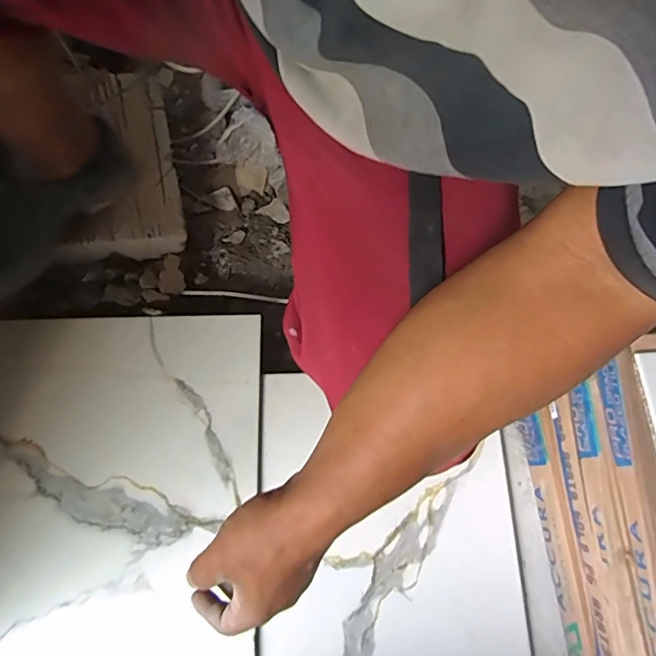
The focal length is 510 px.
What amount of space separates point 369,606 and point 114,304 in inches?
19.75

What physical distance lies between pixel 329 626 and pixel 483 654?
0.175m

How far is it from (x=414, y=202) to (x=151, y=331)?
445mm

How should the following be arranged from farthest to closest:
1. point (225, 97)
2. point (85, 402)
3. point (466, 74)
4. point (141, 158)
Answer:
point (225, 97) > point (141, 158) > point (85, 402) > point (466, 74)

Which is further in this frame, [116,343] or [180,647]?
[116,343]

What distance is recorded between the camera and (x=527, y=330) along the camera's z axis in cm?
28.1

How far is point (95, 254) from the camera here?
27.37 inches

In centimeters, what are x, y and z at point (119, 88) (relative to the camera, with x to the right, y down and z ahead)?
(-32.3, -37.1, 75.0)

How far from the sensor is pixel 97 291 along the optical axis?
71.4 cm

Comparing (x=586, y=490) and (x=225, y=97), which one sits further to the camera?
(x=225, y=97)

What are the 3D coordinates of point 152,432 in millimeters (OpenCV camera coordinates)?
(-226, 132, 645)

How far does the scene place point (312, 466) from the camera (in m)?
0.340

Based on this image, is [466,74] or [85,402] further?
[85,402]

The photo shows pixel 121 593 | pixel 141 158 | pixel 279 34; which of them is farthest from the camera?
pixel 141 158

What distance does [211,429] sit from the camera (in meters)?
0.636

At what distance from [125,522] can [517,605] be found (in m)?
0.470

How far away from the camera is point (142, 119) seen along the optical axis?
752 millimetres

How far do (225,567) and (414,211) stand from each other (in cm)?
27.6

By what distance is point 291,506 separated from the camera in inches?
13.18

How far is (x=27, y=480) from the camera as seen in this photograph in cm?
62.0

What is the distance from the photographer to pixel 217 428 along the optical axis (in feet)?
2.091

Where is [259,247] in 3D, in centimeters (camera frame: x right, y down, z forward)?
(-10.7, -12.6, 77.5)

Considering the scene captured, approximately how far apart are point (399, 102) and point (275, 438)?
0.448m
